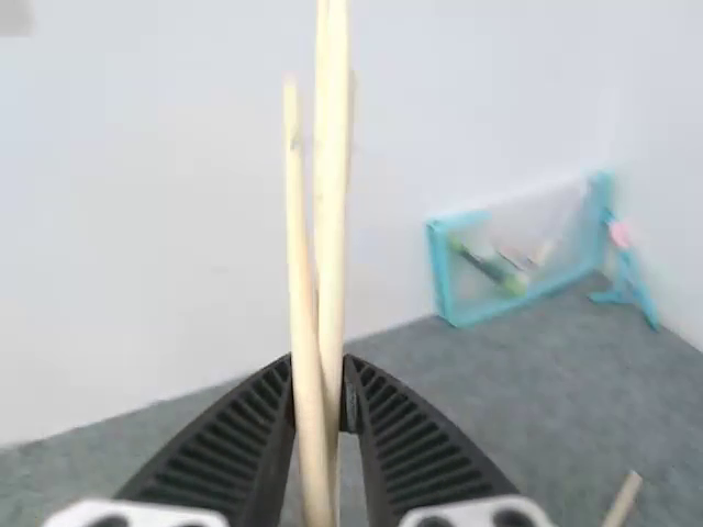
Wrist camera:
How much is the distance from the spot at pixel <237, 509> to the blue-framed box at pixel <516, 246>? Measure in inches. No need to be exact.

22 inches

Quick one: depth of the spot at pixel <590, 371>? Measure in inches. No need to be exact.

19 inches

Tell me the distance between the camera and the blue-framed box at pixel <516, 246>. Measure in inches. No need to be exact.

23 inches

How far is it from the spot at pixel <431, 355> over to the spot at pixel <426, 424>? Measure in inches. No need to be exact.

17 inches

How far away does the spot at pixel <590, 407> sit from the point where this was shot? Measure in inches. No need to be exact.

17 inches

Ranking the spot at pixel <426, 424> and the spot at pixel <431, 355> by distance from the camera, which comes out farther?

the spot at pixel <431, 355>

